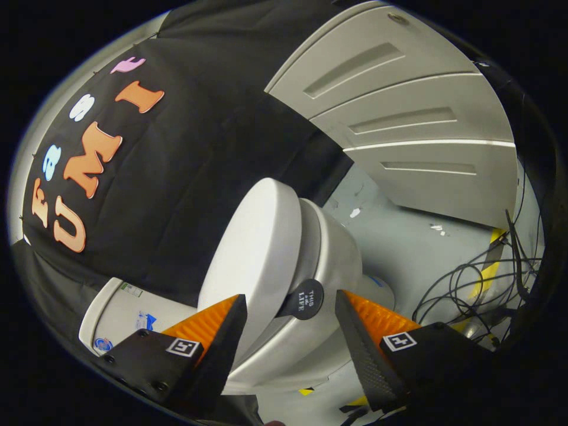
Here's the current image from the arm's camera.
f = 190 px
### I'd like the distance from the camera to the pale grey floor near (407, 236). Don't use digits.
Twenty inches

### camera-to-spot at pixel (268, 103) minus camera-to-spot at pixel (387, 100)? Don't use digits.
Twenty-six inches

### For the spot at pixel (244, 171) and the light grey panelled wall near (413, 118), whose distance to the camera is larger?
The spot at pixel (244, 171)

### So how far away from us is the spot at pixel (412, 249) in this picture? Don't use digits.
Nineteen inches

